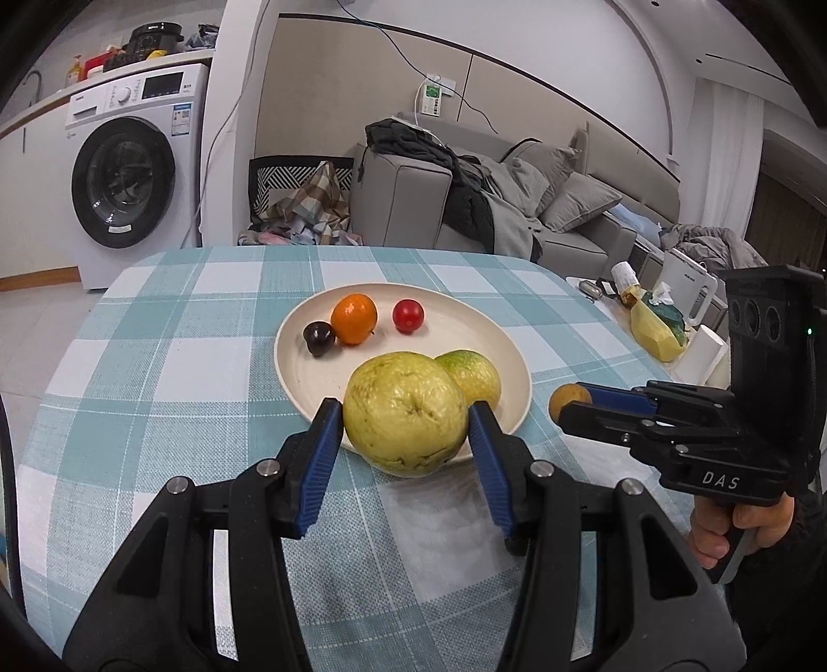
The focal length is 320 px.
[request] Reading the photo right to left like a line of Arabic text, do you come to the teal checked cloth @ (x=171, y=362) before or after the photo's centre?
[reply] After.
[request] Assuming x increases rightward, does the teal checked cloth @ (x=171, y=362) have a larger x-coordinate than the image's centre pixel?
[reply] No.
